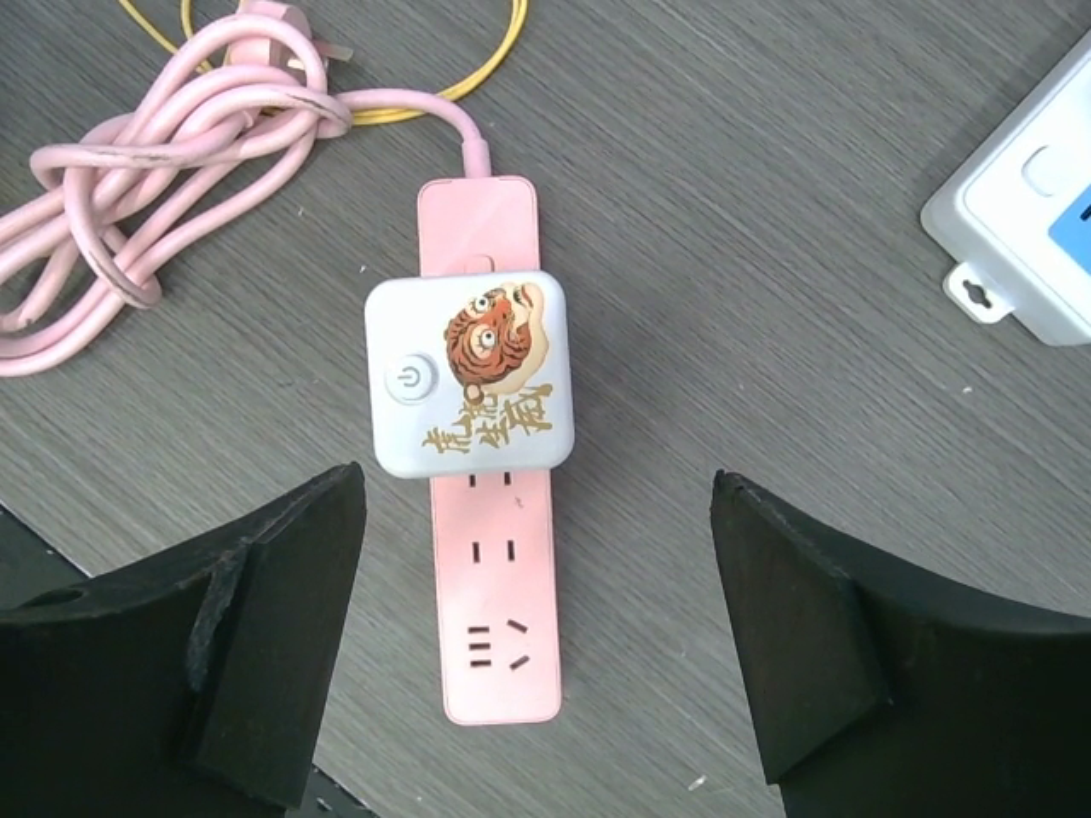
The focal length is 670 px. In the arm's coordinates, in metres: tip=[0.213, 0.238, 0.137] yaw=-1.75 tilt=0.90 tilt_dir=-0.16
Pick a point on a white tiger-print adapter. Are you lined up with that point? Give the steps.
White tiger-print adapter: at (469, 372)
Going straight down, the gripper lands at: (542, 476)
Gap right in the picture ≈ -0.019 m
Gap up in the picture ≈ 0.029 m
Picture right, in the arm's axes = (cos(yaw), sin(yaw)) = (cos(-1.75), sin(-1.75)) = (-0.178, -0.984)
Picture up, in the arm's axes = (-sin(yaw), cos(yaw)) = (0.984, -0.178)
Move = gap right × picture right + gap up × picture up = -0.019 × (-0.178, -0.984) + 0.029 × (0.984, -0.178) = (0.032, 0.014) m
New position = tip + move = (0.213, 0.238) + (0.032, 0.014) = (0.245, 0.252) m
Length of the move = √(0.032² + 0.014²) = 0.035 m
Lined up (within 0.02 m)? 0.035 ≥ 0.02, so no
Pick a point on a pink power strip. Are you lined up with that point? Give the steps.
Pink power strip: at (495, 631)
Going straight down, the gripper lands at: (542, 476)
Gap right in the picture ≈ -0.020 m
Gap up in the picture ≈ -0.060 m
Picture right, in the arm's axes = (cos(yaw), sin(yaw)) = (cos(-1.75), sin(-1.75)) = (-0.178, -0.984)
Picture up, in the arm's axes = (-sin(yaw), cos(yaw)) = (0.984, -0.178)
Move = gap right × picture right + gap up × picture up = -0.020 × (-0.178, -0.984) + (-0.060) × (0.984, -0.178) = (-0.055, 0.030) m
New position = tip + move = (0.213, 0.238) + (-0.055, 0.030) = (0.158, 0.268) m
Length of the move = √((-0.055)² + 0.030²) = 0.063 m
Lined up (within 0.02 m)? 0.063 ≥ 0.02, so no
